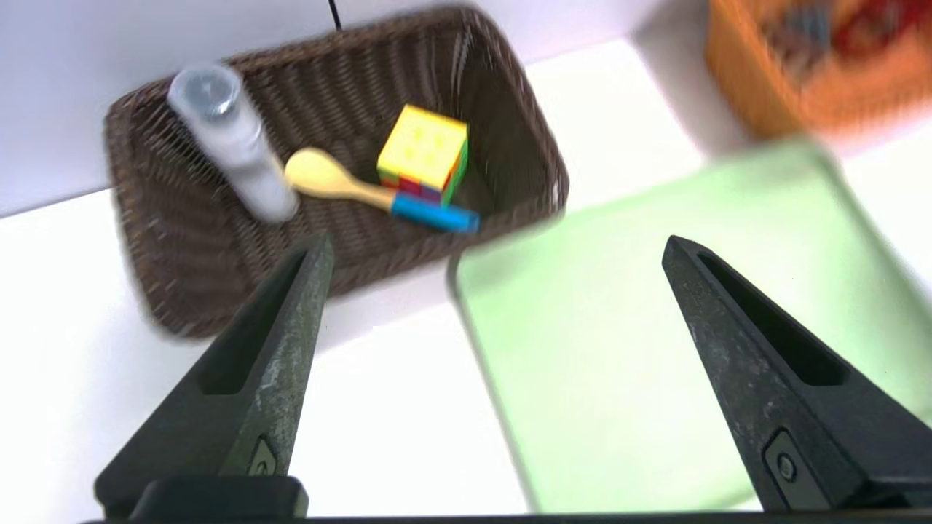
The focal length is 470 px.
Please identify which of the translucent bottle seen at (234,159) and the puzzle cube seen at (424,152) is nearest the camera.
The translucent bottle.
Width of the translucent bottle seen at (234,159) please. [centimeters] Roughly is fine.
Approx. 4 centimeters.
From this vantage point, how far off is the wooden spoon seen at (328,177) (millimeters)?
Approx. 422 millimeters.
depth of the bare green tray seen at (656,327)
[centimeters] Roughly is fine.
Approx. 40 centimeters.
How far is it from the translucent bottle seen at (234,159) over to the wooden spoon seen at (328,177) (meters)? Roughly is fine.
Approx. 0.12 meters.
